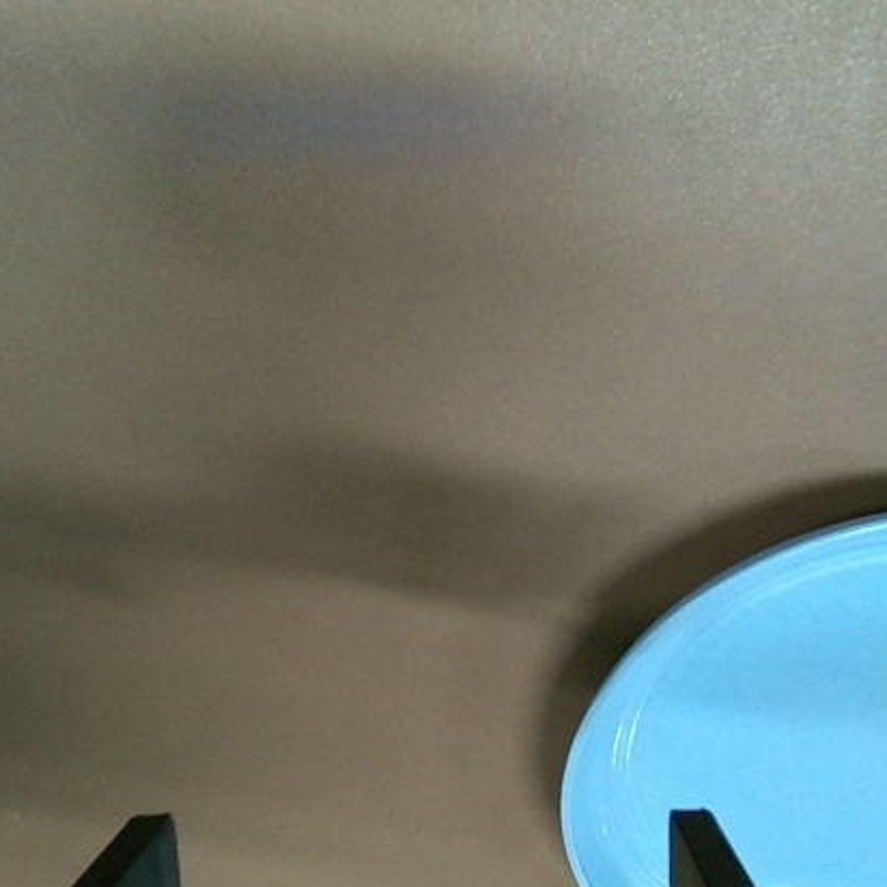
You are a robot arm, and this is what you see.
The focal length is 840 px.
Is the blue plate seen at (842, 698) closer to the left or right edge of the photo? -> Right.
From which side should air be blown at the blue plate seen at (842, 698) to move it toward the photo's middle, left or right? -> Right.
